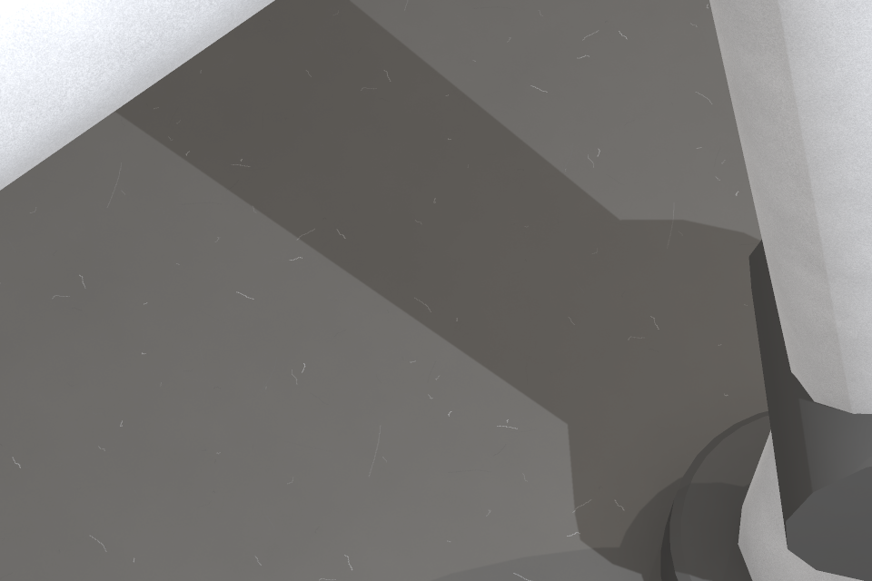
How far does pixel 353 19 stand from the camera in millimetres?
1079

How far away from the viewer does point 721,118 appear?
1.059 meters

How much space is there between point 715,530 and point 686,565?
2.0 cm

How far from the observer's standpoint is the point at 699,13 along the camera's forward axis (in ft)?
3.585

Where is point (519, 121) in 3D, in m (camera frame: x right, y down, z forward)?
(0.039, -0.080, 1.051)

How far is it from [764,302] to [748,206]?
0.778 ft

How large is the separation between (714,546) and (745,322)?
136mm

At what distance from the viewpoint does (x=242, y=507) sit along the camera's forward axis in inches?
36.81

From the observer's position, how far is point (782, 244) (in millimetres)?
673

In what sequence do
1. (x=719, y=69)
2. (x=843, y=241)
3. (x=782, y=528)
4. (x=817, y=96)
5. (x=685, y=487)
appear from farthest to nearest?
(x=719, y=69) > (x=685, y=487) > (x=782, y=528) > (x=843, y=241) > (x=817, y=96)

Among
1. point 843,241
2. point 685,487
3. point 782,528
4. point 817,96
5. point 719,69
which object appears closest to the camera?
point 817,96

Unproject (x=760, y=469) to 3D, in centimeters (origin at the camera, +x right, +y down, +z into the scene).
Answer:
(12.6, 7.0, 86.5)

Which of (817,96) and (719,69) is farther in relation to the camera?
(719,69)

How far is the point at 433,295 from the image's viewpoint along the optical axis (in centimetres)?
99.7

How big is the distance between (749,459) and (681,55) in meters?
0.242

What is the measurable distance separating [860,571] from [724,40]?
0.875ft

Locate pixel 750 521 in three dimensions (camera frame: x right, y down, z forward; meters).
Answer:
(0.124, 0.091, 0.877)

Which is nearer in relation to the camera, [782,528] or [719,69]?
[782,528]

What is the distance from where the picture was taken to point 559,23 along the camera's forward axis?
108.5cm

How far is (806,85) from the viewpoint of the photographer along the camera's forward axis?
0.586 meters

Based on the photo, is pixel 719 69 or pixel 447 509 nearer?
pixel 447 509

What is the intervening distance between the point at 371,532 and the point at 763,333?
0.215 metres

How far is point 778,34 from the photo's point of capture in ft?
1.875
